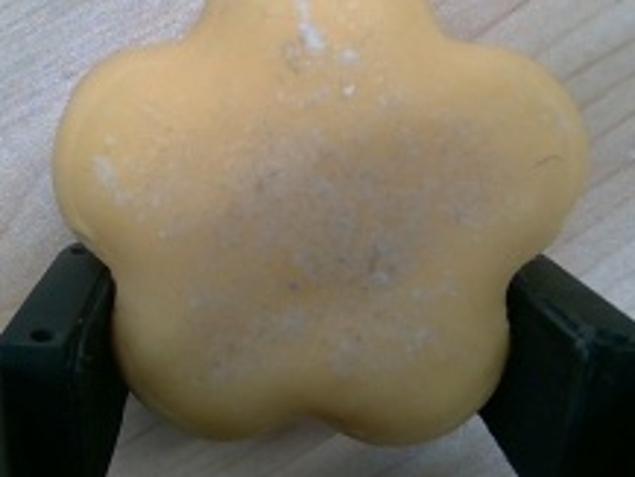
<question>What is the depth value of the spot at 261,136? Answer in inches.</question>
<answer>2.9</answer>
<question>Does the spot at 36,121 fall at a range of less than 3 inches from the camera?</question>
<answer>no</answer>
<question>The spot at 566,133 is how far from the spot at 261,136? Answer in inches.</question>
<answer>1.4</answer>
<question>The spot at 118,343 is less than 5 inches from camera, true?</question>
<answer>yes</answer>
<question>What's the depth of the spot at 416,165 in this frame? Answer in inches.</question>
<answer>3.0</answer>
<question>Estimate depth: the spot at 566,133. Answer in inches.</question>
<answer>3.2</answer>
<question>What's the distance from my viewpoint to the spot at 100,247? Answer in inches.</question>
<answer>3.0</answer>
